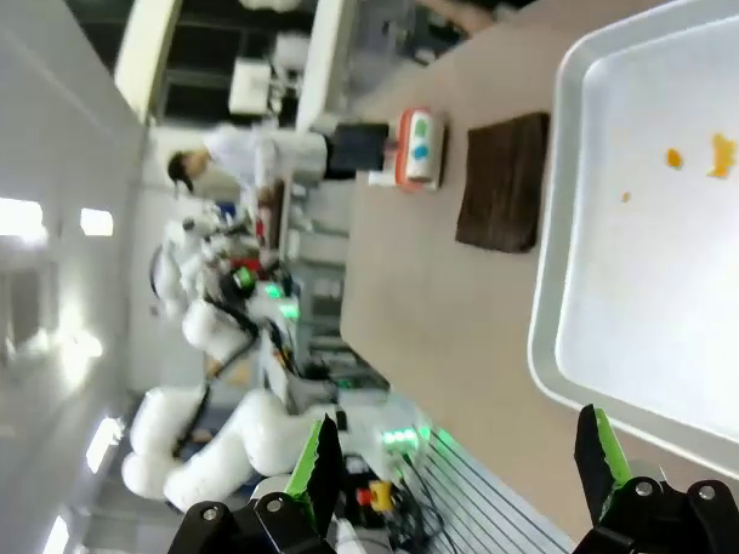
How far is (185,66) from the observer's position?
4.951m

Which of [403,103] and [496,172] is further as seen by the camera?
[403,103]

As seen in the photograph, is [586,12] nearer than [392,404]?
Yes

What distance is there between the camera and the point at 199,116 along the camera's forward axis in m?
5.215

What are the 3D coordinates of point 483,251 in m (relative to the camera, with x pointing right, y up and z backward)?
(0.147, 0.033, -0.557)

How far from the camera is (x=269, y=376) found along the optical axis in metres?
2.712

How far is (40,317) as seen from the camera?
246.3cm

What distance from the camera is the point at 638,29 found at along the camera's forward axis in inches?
11.95

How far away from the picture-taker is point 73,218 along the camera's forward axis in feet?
9.979

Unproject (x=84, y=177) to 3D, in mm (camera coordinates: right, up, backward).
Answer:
(-2436, 877, -3195)

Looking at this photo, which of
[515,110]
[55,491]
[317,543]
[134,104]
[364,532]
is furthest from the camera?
[134,104]

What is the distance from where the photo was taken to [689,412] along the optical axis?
259 millimetres

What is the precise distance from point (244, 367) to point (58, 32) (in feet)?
9.171

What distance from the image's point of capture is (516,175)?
48.9 cm

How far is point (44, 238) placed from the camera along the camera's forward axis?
98.23 inches

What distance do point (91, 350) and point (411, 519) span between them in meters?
3.788

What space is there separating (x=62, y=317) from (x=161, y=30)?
3.811 metres

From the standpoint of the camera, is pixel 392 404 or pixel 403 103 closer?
pixel 403 103

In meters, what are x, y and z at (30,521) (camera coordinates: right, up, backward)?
(-2.145, -1.514, -1.876)

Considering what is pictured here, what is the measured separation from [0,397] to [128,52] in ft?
14.548

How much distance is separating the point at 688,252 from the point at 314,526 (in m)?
0.329

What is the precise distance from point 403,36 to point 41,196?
8.215 feet

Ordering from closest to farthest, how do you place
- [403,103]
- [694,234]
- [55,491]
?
[694,234] → [403,103] → [55,491]
